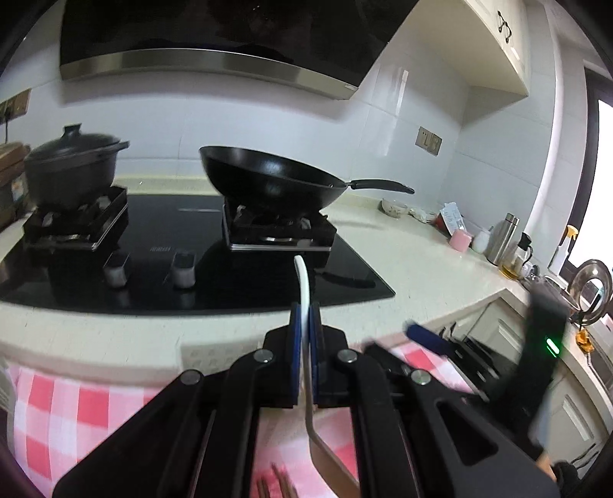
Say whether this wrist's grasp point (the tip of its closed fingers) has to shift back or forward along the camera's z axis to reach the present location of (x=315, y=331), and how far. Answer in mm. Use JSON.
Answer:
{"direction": "back", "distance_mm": 29}

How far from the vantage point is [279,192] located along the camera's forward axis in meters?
0.346

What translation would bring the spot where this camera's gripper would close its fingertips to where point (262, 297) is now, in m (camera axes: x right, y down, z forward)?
(-0.061, 0.028, 0.193)

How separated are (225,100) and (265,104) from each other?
0.124 meters

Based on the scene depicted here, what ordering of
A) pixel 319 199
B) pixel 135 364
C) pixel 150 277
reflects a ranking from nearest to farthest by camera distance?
1. pixel 135 364
2. pixel 150 277
3. pixel 319 199

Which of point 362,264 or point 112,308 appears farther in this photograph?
point 362,264

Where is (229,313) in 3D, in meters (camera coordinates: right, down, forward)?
(-0.097, 0.078, 0.282)

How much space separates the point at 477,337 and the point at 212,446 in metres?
0.993

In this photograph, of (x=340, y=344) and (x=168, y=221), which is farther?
(x=168, y=221)

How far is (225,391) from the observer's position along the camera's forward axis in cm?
5.8

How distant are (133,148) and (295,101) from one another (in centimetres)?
52.7

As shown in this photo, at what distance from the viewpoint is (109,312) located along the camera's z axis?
21.2 cm

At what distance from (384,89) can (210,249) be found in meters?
0.825

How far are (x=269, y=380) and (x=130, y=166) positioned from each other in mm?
767

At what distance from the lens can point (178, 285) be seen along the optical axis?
0.918 feet

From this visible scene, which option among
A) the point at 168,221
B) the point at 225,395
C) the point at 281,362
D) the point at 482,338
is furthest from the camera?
the point at 482,338

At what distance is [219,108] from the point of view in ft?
1.863

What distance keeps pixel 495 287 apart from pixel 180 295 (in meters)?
0.821

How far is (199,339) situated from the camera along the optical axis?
0.237 m

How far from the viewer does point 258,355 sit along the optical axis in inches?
3.15

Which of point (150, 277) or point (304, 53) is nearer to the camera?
point (150, 277)

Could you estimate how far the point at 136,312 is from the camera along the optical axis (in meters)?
0.230

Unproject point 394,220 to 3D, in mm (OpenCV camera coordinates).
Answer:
(351, -127, 886)

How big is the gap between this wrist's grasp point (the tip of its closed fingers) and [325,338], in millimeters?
35

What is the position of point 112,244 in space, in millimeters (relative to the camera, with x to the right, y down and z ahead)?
(-344, -13, 319)

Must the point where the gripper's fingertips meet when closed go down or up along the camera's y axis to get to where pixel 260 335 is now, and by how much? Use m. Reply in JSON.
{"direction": "down", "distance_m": 0.065}

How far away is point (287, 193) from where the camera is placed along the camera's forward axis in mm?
349
